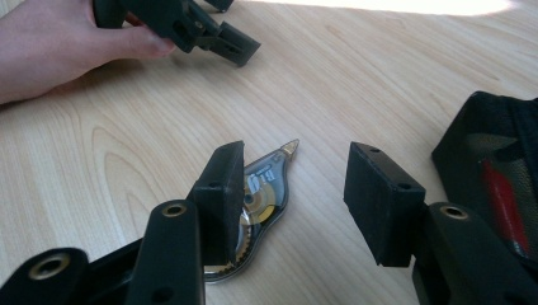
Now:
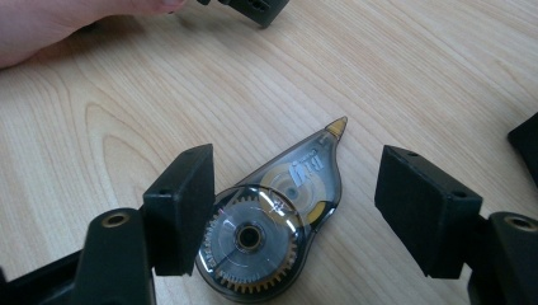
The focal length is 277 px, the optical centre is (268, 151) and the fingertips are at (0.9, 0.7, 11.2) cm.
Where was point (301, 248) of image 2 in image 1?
[252, 241]
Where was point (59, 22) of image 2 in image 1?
[76, 65]
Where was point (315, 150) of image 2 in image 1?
[269, 165]
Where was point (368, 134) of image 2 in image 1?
[318, 153]
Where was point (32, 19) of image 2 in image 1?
[56, 64]
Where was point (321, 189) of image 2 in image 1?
[271, 196]
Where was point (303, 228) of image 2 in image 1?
[254, 225]
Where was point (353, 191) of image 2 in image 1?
[301, 198]
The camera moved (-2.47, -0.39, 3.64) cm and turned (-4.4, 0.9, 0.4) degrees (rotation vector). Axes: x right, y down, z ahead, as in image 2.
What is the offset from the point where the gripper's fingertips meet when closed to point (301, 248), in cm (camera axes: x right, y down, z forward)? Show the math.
Same point in image 1: (252, 241)
Lens distortion: small
Without the rotation = (252, 241) rotated by (4.4, -0.9, -0.4) degrees = (249, 218)
Parallax in x = 249 - 301 = -52 px
Pixels from centre = 249 - 268 = -19 px
Depth = (focal length × move right - pixels from centre × move ahead) / parallax = (277 × (-2.47) - (-19) × 3.64) / (-52) = (-684.19 - (-69.16)) / (-52) = -615.03 / (-52) = 11.8 cm
Right of the camera = (x - centre x) × depth / focal length = (301 - 268) × 11.8 / 277 = 1.4 cm
Down from the camera = (y - centre y) × depth / focal length = (248 - 151) × 11.8 / 277 = 4.1 cm
Offset = (right, down, depth) - fingertips = (1.4, 4.1, 11.8) - (0.9, 0.7, 11.2) = (0.5, 3.4, 0.6) cm
Would closing now pinch that exact spot? no
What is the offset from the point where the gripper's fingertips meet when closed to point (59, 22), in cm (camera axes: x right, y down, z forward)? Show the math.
Same point in image 1: (76, 65)
Lens distortion: small
Without the rotation = (76, 65) rotated by (4.4, -0.9, -0.4) degrees = (63, 41)
Parallax in y = 41 - 22 = 19 px
Pixels from centre = 41 - 151 = -110 px
Depth = (focal length × move down - pixels from centre × move ahead) / parallax = (277 × (-0.39) - (-110) × 3.64) / 19 = (-108.03 - (-400.4)) / 19 = 292.37 / 19 = 15.4 cm
Right of the camera ≈ -11.8 cm
Down from the camera ≈ -7.3 cm
Offset = (right, down, depth) - fingertips = (-11.8, -7.3, 15.4) - (0.9, 0.7, 11.2) = (-12.7, -8.0, 4.2) cm
Would closing now pinch that exact spot? no
